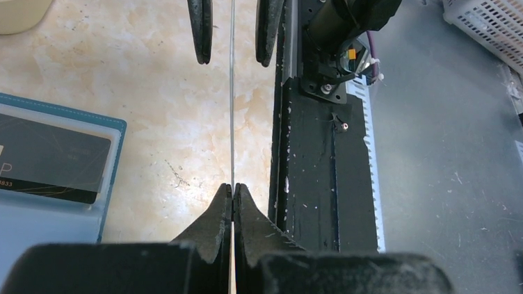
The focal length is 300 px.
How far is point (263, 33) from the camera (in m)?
0.10
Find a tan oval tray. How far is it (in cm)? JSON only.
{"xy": [6, 15], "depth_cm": 23.8}
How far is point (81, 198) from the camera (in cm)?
22.4
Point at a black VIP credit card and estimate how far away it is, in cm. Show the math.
Location: (35, 158)
Edges: (28, 192), (45, 123)
Apparent size = √((45 − 28)² + (192 − 123)²) = 71 px
Real size ≈ 5.3 cm
Depth = focal length × real size / apparent size = 300 × 5.3 / 71 = 22.4 cm
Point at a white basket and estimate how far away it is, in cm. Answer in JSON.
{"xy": [483, 8], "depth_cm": 56.1}
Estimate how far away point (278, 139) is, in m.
0.34
